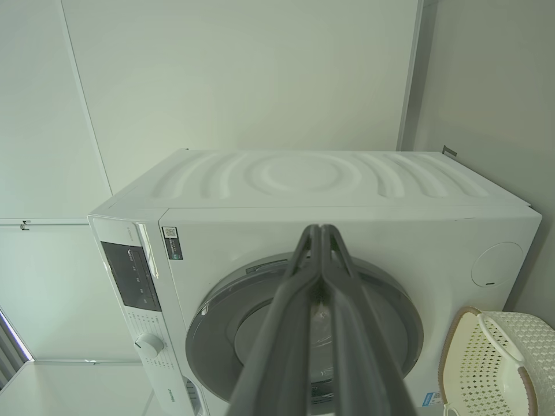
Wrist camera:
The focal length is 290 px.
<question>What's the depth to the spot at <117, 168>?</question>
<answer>1.174 m.</answer>
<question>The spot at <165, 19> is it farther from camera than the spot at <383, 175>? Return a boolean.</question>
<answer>True</answer>
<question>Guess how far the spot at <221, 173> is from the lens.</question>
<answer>0.676 m.</answer>
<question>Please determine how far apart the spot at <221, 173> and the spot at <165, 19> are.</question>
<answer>0.649 m.</answer>
